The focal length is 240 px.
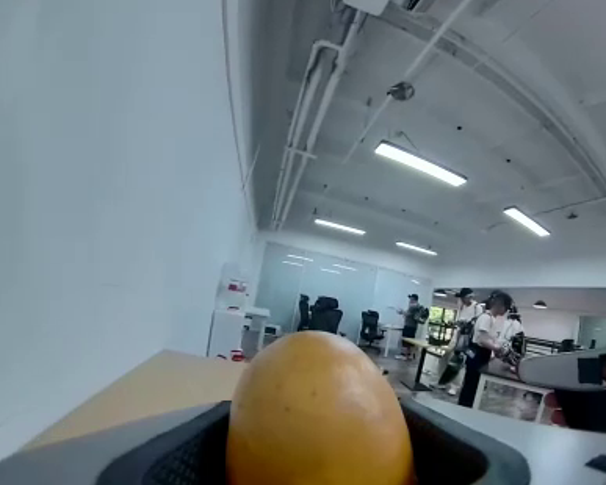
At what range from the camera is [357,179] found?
4.479 metres

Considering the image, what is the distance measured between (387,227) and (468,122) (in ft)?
10.441

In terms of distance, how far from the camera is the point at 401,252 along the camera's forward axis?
5.297 metres

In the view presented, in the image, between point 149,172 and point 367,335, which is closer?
point 149,172

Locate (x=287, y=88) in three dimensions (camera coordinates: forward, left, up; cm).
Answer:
(262.9, 19.3, 182.5)

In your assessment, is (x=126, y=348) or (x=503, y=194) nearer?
(x=126, y=348)

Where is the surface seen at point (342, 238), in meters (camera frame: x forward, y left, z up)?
(5.266, -0.872, 0.098)

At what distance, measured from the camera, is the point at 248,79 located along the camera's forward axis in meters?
1.453

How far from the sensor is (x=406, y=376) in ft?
10.606

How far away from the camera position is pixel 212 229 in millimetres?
1556

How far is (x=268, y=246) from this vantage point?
203.49 inches

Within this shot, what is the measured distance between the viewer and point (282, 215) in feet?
15.073

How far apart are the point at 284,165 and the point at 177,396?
2.729 meters

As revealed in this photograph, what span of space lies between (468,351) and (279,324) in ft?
12.463

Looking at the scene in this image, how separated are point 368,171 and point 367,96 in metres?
1.683

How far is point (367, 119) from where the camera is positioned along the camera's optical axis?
2.935 meters

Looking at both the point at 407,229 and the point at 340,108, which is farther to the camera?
the point at 407,229

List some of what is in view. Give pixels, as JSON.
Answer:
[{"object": "smooth orange fruit", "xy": [321, 463]}]
